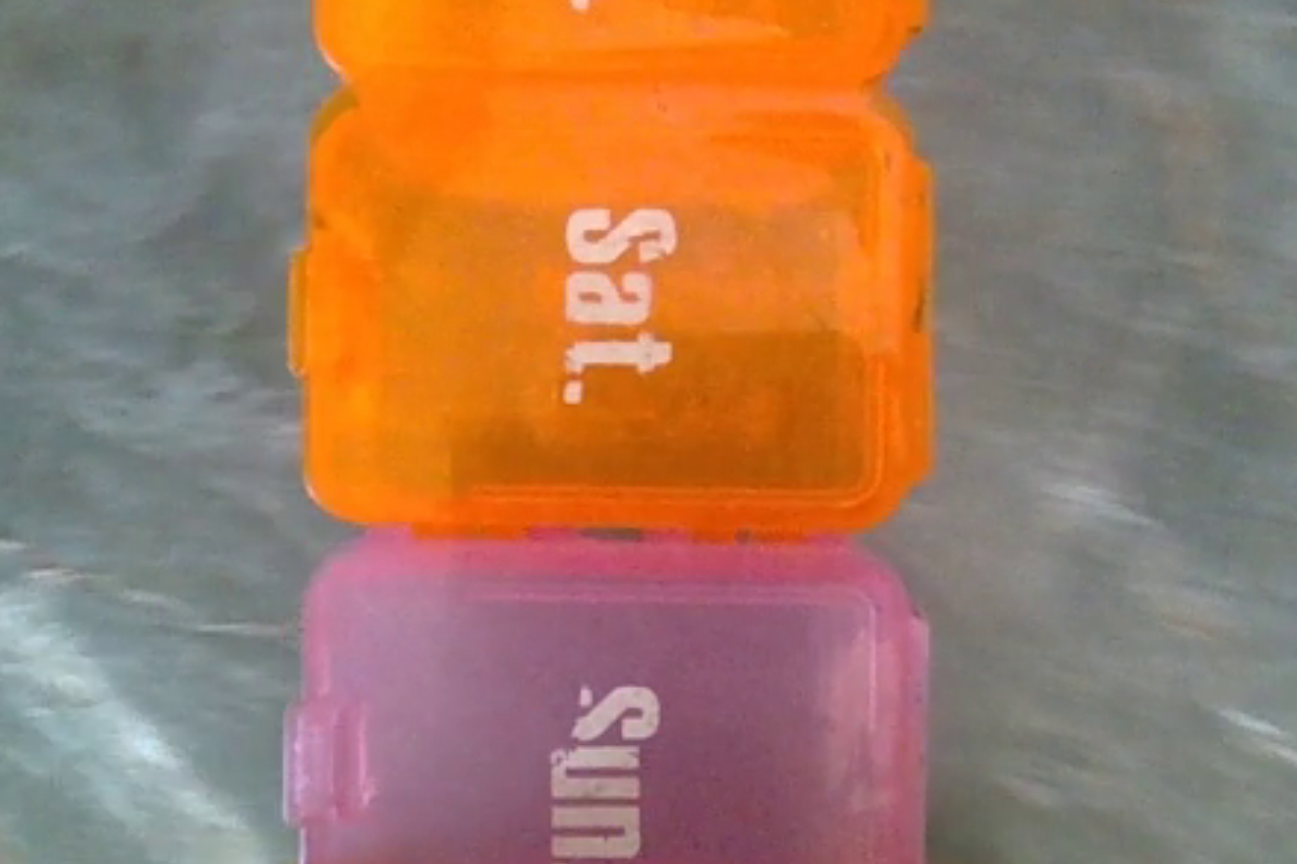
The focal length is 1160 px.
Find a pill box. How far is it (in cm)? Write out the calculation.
Position in the image: (588, 305)
Edges: (292, 305), (926, 312)
Apparent size = √((926 - 292)² + (312 - 305)²) = 634 px
Physical size ≈ 4.0 cm
Depth = focal length × physical size / apparent size = 1160 × 4.0 / 634 = 7.3 cm
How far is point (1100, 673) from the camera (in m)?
0.10
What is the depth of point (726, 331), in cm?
7.1
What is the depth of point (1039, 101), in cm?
10.4
